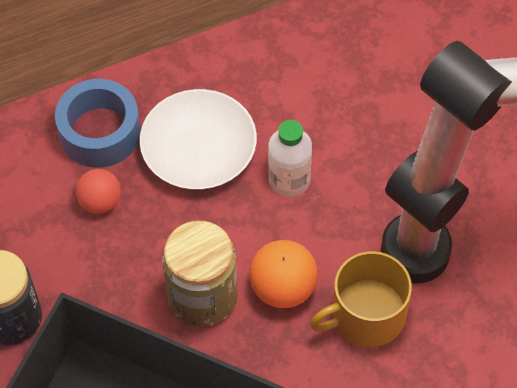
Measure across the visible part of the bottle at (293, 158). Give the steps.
True size ≈ 5.3 cm
Endpoints: (268, 158), (311, 158)
Size in pixels = 311 − 268 = 43 px
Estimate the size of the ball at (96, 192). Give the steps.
True size ≈ 5.5 cm
Endpoints: (83, 206), (113, 175)
Size in pixels = √((113 − 83)² + (206 − 175)²) = 43 px
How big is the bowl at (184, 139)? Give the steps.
True size ≈ 15.1 cm
Endpoints: (140, 139), (256, 139)
Size in pixels = 256 − 140 = 116 px
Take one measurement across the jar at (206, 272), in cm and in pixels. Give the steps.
True size ≈ 8.3 cm
Endpoints: (165, 275), (236, 271)
Size in pixels = √((236 − 165)² + (275 − 271)²) = 71 px
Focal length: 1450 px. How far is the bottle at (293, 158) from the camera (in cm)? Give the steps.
Depth = focal length × true size ÷ size in pixels = 1450 × 5.3 ÷ 43 = 178.7 cm
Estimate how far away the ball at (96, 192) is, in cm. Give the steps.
Depth = focal length × true size ÷ size in pixels = 1450 × 5.5 ÷ 43 = 185.5 cm
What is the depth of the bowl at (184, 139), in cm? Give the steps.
Depth = focal length × true size ÷ size in pixels = 1450 × 15.1 ÷ 116 = 188.8 cm
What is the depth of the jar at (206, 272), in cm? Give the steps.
Depth = focal length × true size ÷ size in pixels = 1450 × 8.3 ÷ 71 = 169.5 cm
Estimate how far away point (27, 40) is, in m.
2.834
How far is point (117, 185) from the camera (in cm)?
183.6
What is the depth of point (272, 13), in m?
2.015
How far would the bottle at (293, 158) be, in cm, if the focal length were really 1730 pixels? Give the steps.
Depth = focal length × true size ÷ size in pixels = 1730 × 5.3 ÷ 43 = 213.2 cm
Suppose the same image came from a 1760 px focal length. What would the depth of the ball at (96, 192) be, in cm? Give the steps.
Depth = focal length × true size ÷ size in pixels = 1760 × 5.5 ÷ 43 = 225.1 cm
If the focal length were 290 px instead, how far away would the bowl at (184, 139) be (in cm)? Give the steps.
Depth = focal length × true size ÷ size in pixels = 290 × 15.1 ÷ 116 = 37.8 cm
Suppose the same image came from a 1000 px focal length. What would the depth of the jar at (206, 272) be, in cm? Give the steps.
Depth = focal length × true size ÷ size in pixels = 1000 × 8.3 ÷ 71 = 116.9 cm
